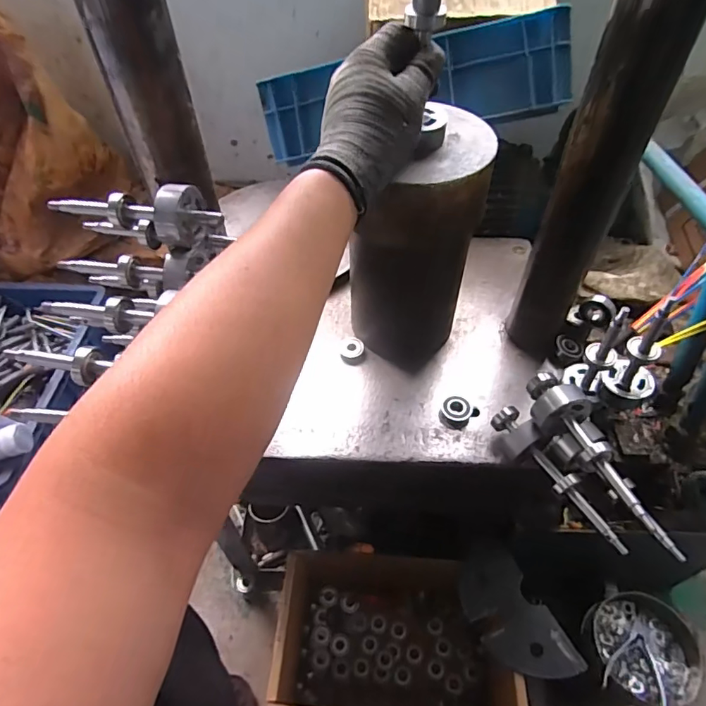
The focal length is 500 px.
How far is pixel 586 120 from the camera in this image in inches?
16.68

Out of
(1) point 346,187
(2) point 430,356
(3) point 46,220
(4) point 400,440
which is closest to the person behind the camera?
(1) point 346,187

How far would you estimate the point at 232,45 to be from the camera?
3.141ft

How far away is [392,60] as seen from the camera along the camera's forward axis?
375 mm

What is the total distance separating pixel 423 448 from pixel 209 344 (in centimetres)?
34.6

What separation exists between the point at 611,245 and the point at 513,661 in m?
0.707

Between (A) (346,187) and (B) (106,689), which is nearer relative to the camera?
(B) (106,689)

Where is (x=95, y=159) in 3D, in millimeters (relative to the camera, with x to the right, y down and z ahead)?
(-500, -376, 964)

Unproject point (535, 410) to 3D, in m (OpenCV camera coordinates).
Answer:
(0.175, 0.055, 0.475)

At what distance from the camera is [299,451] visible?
543mm

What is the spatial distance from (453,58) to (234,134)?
561 mm

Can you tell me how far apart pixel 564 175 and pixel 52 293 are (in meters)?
0.955

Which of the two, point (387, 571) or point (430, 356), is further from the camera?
point (387, 571)

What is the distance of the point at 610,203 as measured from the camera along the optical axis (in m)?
0.471

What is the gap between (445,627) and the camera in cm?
79.7

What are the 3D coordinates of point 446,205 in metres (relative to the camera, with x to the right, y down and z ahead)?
(0.081, -0.128, 0.432)

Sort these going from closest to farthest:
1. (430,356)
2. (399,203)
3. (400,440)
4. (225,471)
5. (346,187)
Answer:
(225,471)
(346,187)
(399,203)
(400,440)
(430,356)

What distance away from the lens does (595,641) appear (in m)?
0.646

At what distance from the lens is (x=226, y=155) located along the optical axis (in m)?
1.117

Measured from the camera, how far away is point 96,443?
0.208 m

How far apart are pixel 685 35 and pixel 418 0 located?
19.7 centimetres

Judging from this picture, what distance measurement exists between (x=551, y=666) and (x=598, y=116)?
2.029 feet
